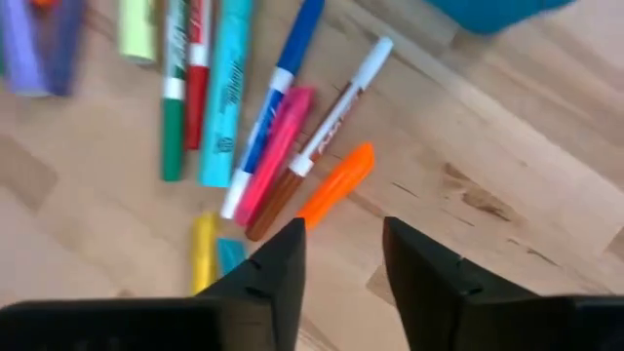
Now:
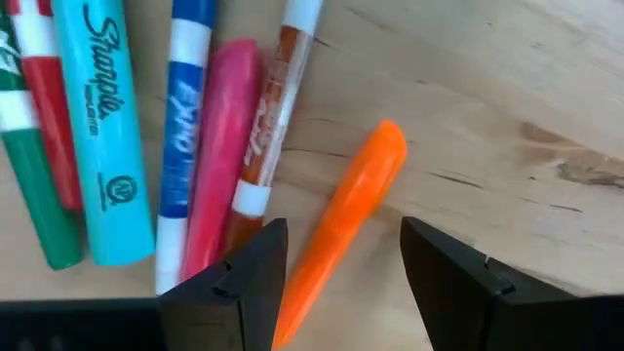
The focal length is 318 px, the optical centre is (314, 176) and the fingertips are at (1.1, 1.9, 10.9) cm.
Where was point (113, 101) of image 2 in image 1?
[235, 98]
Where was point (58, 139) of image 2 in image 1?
[193, 110]
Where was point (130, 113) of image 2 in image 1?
[240, 107]
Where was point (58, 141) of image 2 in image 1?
[192, 111]
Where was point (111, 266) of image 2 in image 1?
[207, 185]
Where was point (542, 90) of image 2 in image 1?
[459, 147]
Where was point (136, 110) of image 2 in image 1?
[242, 107]
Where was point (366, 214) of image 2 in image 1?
[343, 195]
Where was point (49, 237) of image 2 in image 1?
[168, 162]
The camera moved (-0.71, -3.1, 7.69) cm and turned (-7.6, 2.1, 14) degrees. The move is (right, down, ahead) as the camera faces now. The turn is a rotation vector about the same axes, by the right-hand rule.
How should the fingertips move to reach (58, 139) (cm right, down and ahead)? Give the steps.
In image 1: (193, 110)
Lens distortion: small
With the camera's turn undone = (193, 110) rotated by (7.6, -2.1, -14) degrees = (157, 98)
Shift in x = 157 − 58 = 99 px
Pixels from centre = 157 − 314 = -157 px
Depth = (focal length × move right − pixels from centre × move ahead) / shift = (318 × (-0.71) − (-157) × 7.69) / 99 = (-225.78 − (-1207.33)) / 99 = 981.55 / 99 = 9.9 cm
Right of the camera = (x − centre x) × depth / focal length = (58 − 314) × 9.9 / 318 = -8.0 cm
Down from the camera = (y − centre y) × depth / focal length = (139 − 176) × 9.9 / 318 = -1.2 cm
Offset = (right, down, depth) − fingertips = (-8.0, -1.2, 9.9) − (1.1, 1.9, 10.9) = (-9.1, -3.1, -1.0) cm
Would closing now pinch that exact spot? no
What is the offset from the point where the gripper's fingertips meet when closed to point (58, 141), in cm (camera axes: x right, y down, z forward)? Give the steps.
In image 1: (192, 111)
Lens distortion: small
With the camera's turn undone = (192, 111) rotated by (7.6, -2.1, -14) degrees = (157, 100)
Shift in x = 157 − 58 = 99 px
Pixels from centre = 157 − 314 = -157 px
Depth = (focal length × move right − pixels from centre × move ahead) / shift = (318 × (-0.71) − (-157) × 7.69) / 99 = (-225.78 − (-1207.33)) / 99 = 981.55 / 99 = 9.9 cm
Right of the camera = (x − centre x) × depth / focal length = (58 − 314) × 9.9 / 318 = -8.0 cm
Down from the camera = (y − centre y) × depth / focal length = (141 − 176) × 9.9 / 318 = -1.1 cm
Offset = (right, down, depth) − fingertips = (-8.0, -1.1, 9.9) − (1.1, 1.9, 10.9) = (-9.1, -3.0, -1.0) cm
Would closing now pinch that exact spot? no
